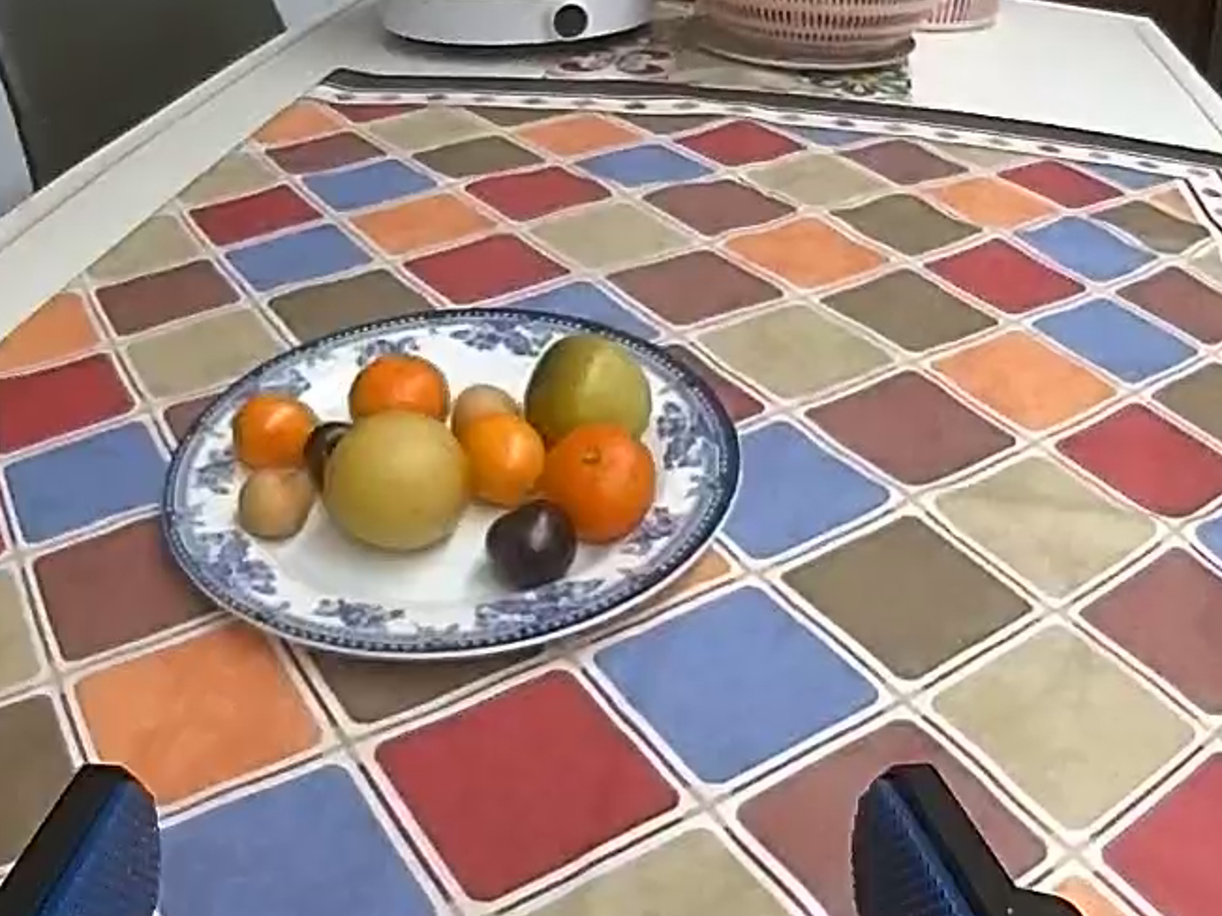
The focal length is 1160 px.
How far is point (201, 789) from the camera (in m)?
0.33
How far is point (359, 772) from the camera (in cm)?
33.1
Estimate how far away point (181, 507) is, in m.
0.42
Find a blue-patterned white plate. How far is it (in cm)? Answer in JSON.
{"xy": [316, 590], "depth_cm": 38.7}
